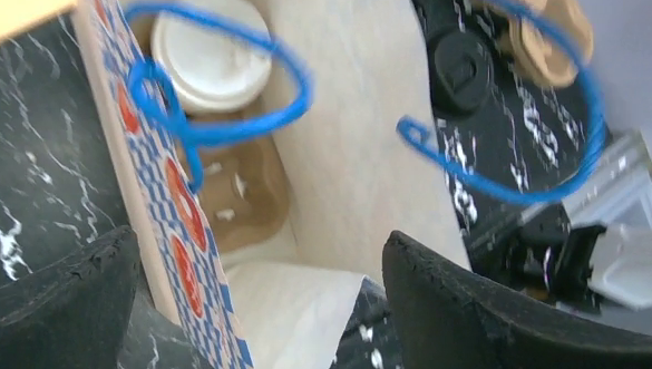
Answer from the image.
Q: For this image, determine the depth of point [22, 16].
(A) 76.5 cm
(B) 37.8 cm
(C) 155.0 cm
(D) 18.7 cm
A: (B)
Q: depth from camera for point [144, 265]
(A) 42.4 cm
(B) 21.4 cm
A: (A)
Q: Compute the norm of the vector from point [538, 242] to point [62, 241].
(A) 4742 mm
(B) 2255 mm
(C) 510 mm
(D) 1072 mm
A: (C)
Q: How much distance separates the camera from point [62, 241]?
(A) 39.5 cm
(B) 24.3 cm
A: (A)
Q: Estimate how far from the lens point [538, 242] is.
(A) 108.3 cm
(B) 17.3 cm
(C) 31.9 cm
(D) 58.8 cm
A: (D)
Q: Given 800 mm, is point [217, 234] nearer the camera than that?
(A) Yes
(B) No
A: (A)
